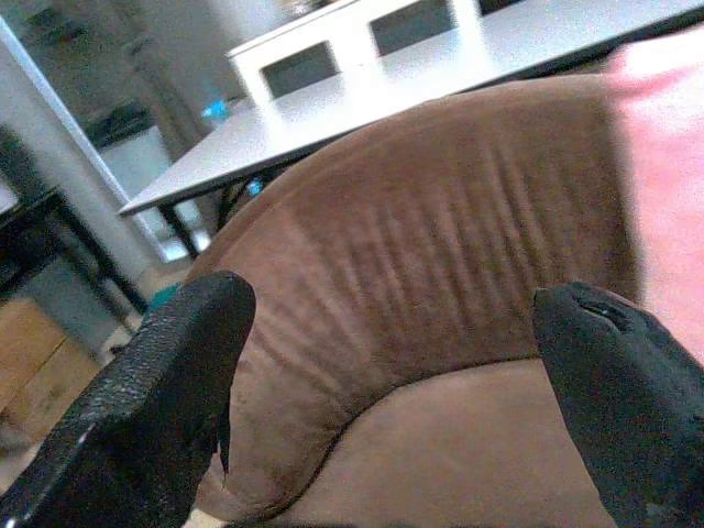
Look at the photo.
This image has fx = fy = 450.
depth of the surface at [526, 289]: 60.8 cm
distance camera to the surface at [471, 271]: 62.1 cm
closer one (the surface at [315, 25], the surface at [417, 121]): the surface at [417, 121]
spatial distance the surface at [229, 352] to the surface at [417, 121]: 61.3 cm
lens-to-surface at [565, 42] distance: 71.0 cm
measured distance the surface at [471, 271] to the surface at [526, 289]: 7.7 cm
